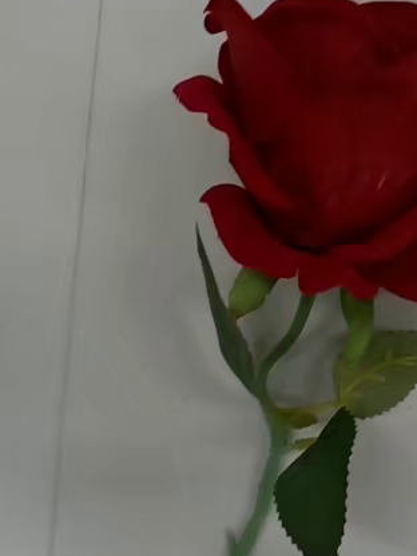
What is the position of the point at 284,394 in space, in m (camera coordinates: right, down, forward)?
(0.028, 0.044, 0.193)

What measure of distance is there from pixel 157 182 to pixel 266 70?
8.0 centimetres

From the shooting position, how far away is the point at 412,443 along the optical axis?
0.608ft

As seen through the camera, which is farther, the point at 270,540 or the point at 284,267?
the point at 270,540

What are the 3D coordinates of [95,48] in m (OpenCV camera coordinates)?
(-0.039, -0.079, 0.192)

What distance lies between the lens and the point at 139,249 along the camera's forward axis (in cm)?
20.0

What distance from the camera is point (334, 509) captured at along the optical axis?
5.27 inches

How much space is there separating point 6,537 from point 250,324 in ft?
0.531

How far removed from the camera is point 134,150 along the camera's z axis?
19.4 centimetres

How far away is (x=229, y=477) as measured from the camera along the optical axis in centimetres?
20.6

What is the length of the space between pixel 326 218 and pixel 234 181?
0.069 metres

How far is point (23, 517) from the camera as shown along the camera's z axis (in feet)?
0.774

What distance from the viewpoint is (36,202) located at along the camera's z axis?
0.681 feet

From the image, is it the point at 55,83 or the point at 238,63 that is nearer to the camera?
the point at 238,63

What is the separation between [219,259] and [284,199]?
7.2 cm

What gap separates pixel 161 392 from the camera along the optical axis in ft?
0.681

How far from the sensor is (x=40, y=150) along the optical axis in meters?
0.204

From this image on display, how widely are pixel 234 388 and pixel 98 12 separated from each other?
14.1 centimetres

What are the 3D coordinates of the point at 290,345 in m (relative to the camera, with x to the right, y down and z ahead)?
(0.030, 0.025, 0.190)

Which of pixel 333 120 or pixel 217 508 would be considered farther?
pixel 217 508

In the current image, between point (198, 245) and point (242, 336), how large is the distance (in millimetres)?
37
